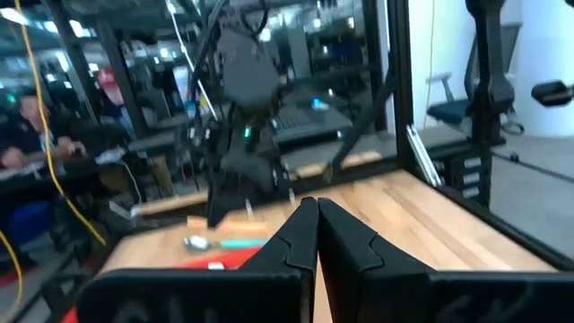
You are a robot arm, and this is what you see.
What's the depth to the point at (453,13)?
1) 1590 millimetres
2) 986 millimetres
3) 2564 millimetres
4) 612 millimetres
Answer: 3)
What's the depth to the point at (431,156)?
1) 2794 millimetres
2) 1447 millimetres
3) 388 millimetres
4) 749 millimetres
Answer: 4)
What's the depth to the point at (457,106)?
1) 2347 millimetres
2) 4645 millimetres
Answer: 1)
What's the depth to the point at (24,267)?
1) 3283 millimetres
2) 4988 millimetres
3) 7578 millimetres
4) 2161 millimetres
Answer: 4)
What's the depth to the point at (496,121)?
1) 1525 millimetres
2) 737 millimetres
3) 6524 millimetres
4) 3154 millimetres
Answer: 2)
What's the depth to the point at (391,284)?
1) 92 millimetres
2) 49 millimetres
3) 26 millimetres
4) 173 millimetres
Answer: 2)
